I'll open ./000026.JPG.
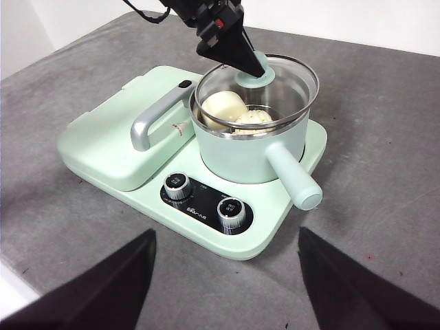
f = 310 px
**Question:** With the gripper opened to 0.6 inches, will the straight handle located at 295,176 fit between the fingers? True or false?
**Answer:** False

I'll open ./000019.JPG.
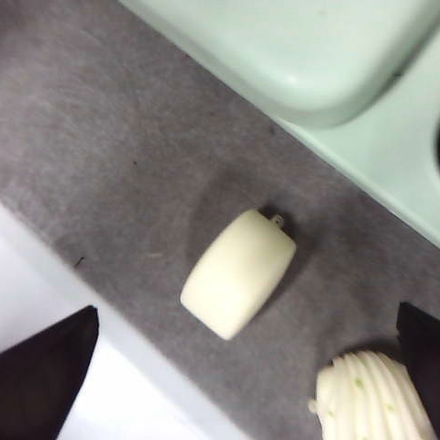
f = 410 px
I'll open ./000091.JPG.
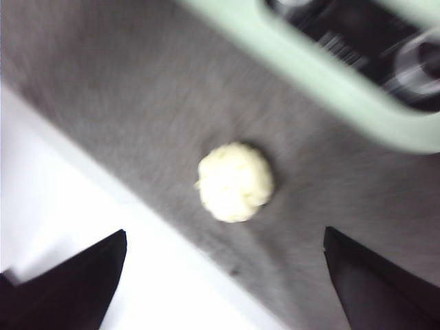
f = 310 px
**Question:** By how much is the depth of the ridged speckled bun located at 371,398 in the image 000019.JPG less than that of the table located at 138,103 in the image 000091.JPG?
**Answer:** 2.6 inches

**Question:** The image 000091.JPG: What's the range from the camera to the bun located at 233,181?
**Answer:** Roughly 8.2 inches

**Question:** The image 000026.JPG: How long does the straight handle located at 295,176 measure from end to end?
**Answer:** Roughly 3.4 inches

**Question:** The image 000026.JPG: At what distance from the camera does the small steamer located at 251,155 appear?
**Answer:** Roughly 14.5 inches

